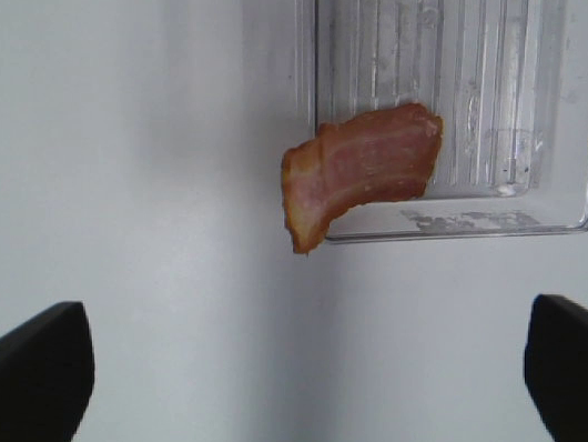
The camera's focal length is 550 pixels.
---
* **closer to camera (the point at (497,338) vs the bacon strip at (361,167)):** the bacon strip at (361,167)
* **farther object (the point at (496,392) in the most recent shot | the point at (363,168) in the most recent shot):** the point at (496,392) in the most recent shot
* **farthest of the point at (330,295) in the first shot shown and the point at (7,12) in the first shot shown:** the point at (330,295) in the first shot shown
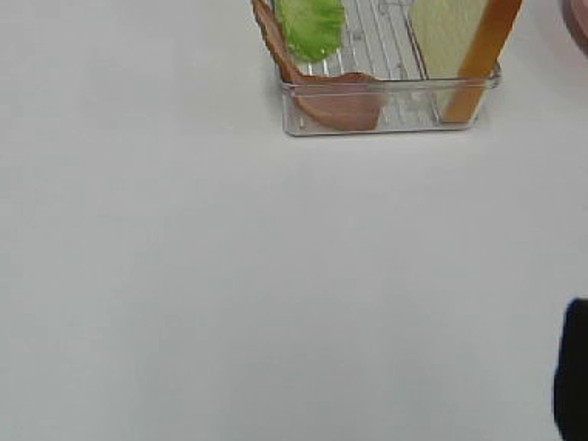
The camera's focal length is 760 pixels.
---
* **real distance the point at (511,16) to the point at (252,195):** 7.0 inches
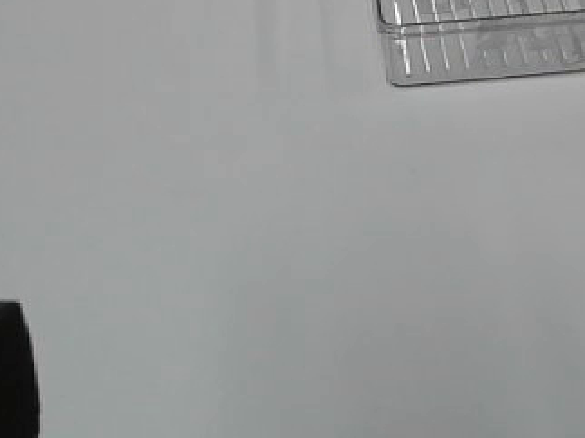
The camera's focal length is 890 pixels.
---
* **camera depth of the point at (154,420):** 15.0 inches
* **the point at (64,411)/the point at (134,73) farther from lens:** the point at (134,73)
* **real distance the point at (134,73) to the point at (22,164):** 3.0 inches
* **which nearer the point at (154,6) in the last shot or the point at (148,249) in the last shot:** the point at (148,249) in the last shot
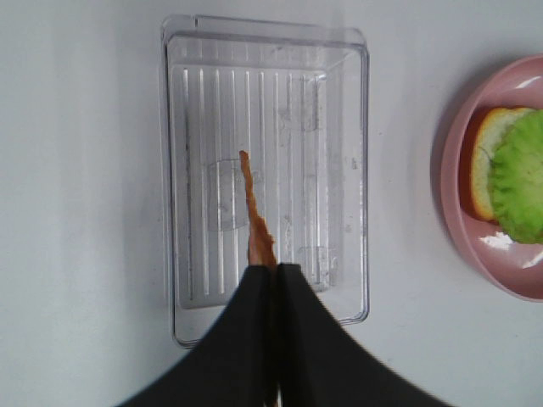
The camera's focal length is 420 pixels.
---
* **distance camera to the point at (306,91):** 12.6 inches
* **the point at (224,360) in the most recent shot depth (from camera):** 2.8 inches
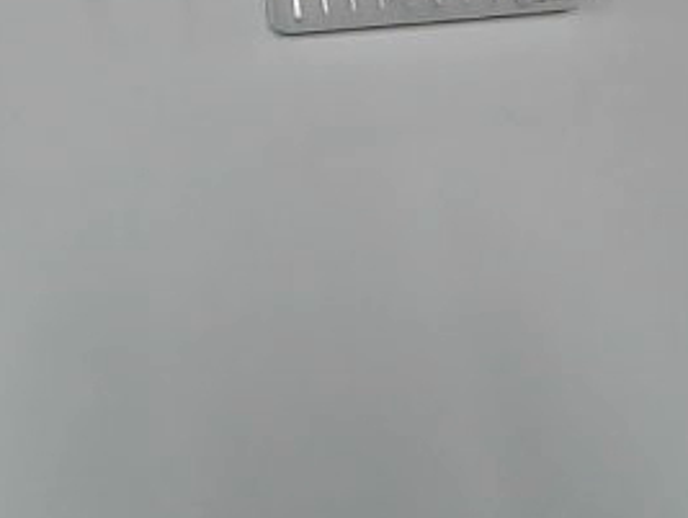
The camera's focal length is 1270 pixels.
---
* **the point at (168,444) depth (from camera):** 15.2 inches
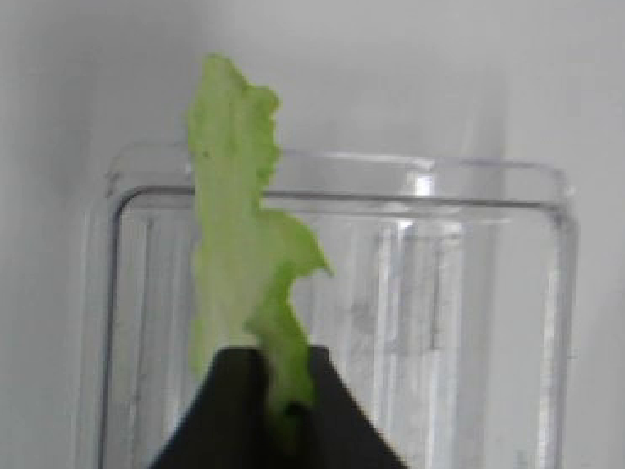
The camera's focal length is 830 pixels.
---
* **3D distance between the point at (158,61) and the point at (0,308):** 3.4 inches
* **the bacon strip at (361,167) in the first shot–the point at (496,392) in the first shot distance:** 6.3 inches
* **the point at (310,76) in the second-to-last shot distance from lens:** 18.3 inches
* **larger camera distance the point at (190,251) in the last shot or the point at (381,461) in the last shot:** the point at (190,251) in the last shot
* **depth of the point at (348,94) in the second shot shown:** 17.9 inches
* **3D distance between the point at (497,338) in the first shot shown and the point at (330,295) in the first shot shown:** 4.0 inches
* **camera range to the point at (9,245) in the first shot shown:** 10.7 inches
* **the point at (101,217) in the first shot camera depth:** 10.8 inches
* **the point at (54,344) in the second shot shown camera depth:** 15.3 inches
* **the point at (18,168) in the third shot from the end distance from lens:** 10.4 inches
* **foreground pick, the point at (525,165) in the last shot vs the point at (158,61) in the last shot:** the point at (158,61) in the last shot
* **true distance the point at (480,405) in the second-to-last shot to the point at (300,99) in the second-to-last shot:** 5.2 inches
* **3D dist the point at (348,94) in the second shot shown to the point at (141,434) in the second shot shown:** 8.8 inches
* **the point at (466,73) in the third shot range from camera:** 18.4 inches
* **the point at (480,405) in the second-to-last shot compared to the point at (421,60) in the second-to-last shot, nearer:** the point at (480,405) in the second-to-last shot
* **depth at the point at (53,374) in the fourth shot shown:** 10.9 inches
